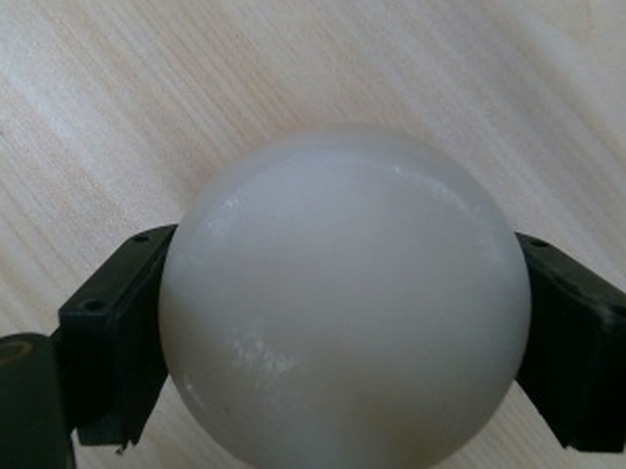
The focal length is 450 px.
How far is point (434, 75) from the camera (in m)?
0.124
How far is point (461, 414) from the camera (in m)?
0.075
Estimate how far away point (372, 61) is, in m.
0.124
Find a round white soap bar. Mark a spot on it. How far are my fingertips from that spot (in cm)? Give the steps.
Where the fingertips would meet: pixel (323, 246), depth ≈ 11.2 cm
Round white soap bar: pixel (345, 291), depth ≈ 7.2 cm
Ahead = object depth - fingertip depth = 7.2 - 11.2 = -4.0 cm
Right of the fingertips ≈ 0.0 cm
Down from the fingertips ≈ 0.5 cm
Straight-line distance = sqrt(ahead^2 + right^2 + down^2) = sqrt((-4.0)^2 + 0.0^2 + 0.5^2) = 4.0 cm
